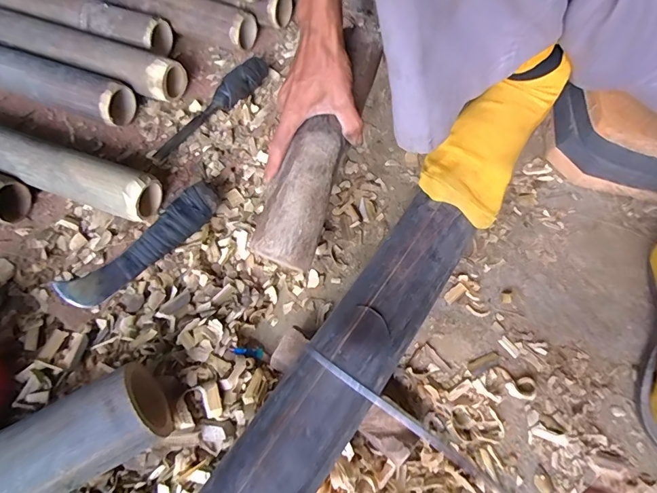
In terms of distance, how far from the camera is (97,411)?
13.44 inches

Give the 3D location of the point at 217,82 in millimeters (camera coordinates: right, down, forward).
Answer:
(-159, -235, 591)

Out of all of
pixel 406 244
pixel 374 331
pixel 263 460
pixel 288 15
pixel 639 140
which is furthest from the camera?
pixel 288 15

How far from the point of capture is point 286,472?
30.7 centimetres

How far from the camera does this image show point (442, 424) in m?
0.420

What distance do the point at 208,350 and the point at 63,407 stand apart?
13.1cm

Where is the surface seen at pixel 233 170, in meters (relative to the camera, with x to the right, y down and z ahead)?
(-0.124, -0.100, 0.539)

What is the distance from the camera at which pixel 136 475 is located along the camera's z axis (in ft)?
1.283

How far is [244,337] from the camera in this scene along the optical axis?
1.492 ft

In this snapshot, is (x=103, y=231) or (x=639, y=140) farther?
(x=103, y=231)

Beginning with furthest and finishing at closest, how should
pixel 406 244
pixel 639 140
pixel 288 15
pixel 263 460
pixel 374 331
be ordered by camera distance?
pixel 288 15
pixel 639 140
pixel 406 244
pixel 374 331
pixel 263 460

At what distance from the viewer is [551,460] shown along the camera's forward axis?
0.410 meters

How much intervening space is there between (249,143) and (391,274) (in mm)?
287

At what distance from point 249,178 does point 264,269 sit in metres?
0.127

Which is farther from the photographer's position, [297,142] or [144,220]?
[144,220]

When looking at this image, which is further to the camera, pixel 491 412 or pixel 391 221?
pixel 391 221

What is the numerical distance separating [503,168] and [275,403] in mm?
308

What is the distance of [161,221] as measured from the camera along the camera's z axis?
477 millimetres

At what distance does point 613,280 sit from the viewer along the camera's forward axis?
1.591 feet

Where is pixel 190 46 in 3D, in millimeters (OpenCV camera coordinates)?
(-206, -298, 615)

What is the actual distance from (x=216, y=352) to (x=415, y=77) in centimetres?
32.4

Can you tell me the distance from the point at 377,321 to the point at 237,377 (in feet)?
0.527

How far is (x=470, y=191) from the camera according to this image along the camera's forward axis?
0.409 metres
